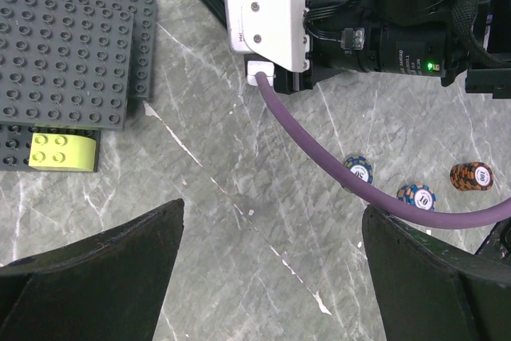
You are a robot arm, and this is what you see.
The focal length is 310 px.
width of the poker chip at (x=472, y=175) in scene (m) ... 0.037
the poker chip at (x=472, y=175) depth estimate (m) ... 0.416
